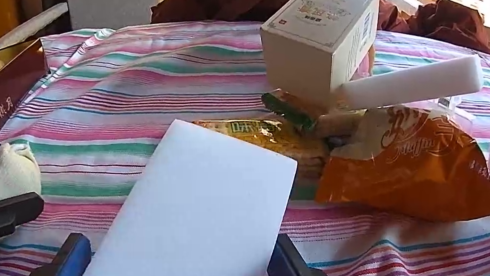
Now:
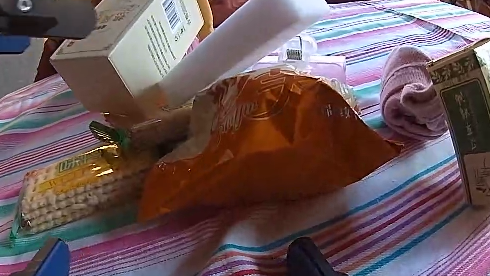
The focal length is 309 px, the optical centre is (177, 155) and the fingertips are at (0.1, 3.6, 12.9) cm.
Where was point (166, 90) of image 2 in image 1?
[351, 95]
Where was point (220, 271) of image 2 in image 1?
[379, 260]
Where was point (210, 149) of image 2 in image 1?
[384, 161]
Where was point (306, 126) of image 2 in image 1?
[458, 171]
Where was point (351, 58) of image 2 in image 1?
[465, 111]
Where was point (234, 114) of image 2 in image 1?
[414, 142]
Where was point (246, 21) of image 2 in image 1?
[442, 76]
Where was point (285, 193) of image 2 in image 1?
[422, 213]
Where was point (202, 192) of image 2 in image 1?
[379, 195]
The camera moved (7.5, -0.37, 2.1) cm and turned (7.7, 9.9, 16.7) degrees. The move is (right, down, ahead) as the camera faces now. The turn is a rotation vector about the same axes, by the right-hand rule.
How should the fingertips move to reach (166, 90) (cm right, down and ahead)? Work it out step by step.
Match in image 1: (351, 95)
Lens distortion: too large to triangulate
Depth by eye ≈ 17.3 cm
Right of the camera = (x - centre x) × depth / focal length = (166 - 177) × 17.3 / 309 = -0.6 cm
Down from the camera = (y - centre y) × depth / focal length = (90 - 155) × 17.3 / 309 = -3.6 cm
Offset = (right, down, depth) - fingertips = (-0.6, -3.6, 17.3) - (0.1, 3.6, 12.9) = (-0.7, -7.2, 4.4) cm
Is that point where the fingertips would close? no
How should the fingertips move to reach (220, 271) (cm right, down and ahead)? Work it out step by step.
Match in image 1: (379, 260)
Lens distortion: too large to triangulate
Depth by eye ≈ 11.1 cm
Right of the camera ≈ 1.6 cm
Down from the camera ≈ 4.4 cm
Offset = (right, down, depth) - fingertips = (1.6, 4.4, 11.1) - (0.1, 3.6, 12.9) = (1.5, 0.8, -1.8) cm
Is that point where the fingertips would close? yes
